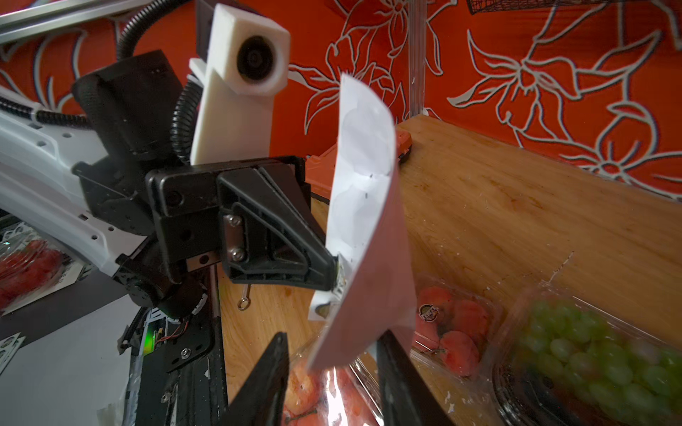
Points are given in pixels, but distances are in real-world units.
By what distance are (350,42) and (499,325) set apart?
68.3 centimetres

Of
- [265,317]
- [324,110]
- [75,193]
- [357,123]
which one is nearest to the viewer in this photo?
[357,123]

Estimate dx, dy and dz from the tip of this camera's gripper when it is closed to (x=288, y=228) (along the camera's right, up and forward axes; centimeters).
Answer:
(-2.2, 4.2, 1.9)

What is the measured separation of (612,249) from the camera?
34.1cm

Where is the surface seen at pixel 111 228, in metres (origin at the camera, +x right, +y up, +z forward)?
(-0.288, -0.025, 0.309)

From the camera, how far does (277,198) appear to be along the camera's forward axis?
0.13m

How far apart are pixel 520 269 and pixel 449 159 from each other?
1.005 ft

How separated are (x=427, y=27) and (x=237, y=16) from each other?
768 millimetres

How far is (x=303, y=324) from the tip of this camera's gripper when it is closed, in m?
0.29

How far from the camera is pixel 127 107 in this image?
164 mm

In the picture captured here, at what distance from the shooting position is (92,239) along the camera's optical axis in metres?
0.30

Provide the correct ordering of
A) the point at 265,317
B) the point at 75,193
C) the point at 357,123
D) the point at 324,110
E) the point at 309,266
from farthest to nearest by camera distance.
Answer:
the point at 324,110 → the point at 265,317 → the point at 75,193 → the point at 309,266 → the point at 357,123

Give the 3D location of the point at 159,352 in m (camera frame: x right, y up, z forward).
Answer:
(-0.276, -0.214, 0.378)

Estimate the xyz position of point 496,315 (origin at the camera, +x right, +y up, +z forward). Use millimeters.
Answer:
(197, -121, 289)

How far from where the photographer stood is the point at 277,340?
0.09 m

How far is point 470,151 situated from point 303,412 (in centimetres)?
60.1

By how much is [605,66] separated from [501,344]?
1.604 feet

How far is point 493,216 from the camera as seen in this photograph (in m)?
0.43

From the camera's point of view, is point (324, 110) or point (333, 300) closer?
point (333, 300)

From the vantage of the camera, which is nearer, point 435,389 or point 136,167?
point 136,167

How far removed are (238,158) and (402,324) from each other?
0.14m

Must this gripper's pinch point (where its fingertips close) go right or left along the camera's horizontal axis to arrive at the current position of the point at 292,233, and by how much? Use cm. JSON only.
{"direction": "left", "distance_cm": 2.0}

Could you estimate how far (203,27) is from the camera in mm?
126

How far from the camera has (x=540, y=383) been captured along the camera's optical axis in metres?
0.21

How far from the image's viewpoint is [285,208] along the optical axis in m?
0.12

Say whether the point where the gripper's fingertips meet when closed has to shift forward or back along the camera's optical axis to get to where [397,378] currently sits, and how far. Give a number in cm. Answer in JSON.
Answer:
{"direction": "back", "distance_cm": 2.3}

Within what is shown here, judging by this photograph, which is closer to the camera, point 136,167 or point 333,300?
point 333,300
